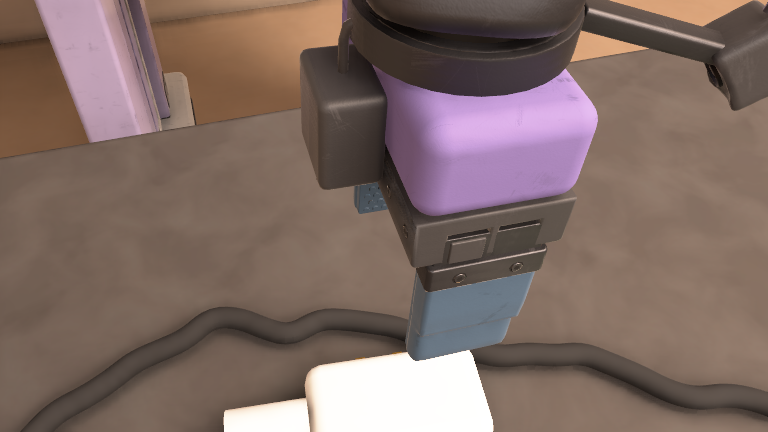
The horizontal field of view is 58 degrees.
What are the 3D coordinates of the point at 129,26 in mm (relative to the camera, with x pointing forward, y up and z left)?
(1189, 324, 436)

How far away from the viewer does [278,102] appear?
5.829 feet

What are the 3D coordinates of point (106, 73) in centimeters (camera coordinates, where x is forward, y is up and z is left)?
(75.1, 15.4, 30.0)

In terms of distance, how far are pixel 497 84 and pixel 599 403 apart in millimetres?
293

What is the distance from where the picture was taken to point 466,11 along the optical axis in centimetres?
17.7

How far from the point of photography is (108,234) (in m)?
0.507

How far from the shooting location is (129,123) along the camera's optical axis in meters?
0.805

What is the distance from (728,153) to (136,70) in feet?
3.033

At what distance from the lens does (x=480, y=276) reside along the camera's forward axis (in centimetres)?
22.6

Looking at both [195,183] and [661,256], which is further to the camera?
[195,183]

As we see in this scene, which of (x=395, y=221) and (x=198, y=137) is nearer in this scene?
(x=395, y=221)

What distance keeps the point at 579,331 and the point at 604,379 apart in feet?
0.119

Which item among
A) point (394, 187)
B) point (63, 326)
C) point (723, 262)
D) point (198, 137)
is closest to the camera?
point (394, 187)

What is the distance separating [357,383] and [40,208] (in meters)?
0.296

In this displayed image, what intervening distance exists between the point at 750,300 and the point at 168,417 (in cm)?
38.7

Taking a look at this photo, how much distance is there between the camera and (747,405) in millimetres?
410

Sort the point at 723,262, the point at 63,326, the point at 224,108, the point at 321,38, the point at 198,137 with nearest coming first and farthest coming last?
the point at 63,326 < the point at 723,262 < the point at 198,137 < the point at 224,108 < the point at 321,38

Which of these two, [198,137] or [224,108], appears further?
[224,108]

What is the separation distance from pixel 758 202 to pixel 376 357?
33.7cm

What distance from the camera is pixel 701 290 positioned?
0.479 meters

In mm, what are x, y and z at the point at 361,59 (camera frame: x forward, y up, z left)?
(217, 49, 7)

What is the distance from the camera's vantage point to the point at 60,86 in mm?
1809

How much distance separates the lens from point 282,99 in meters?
1.785
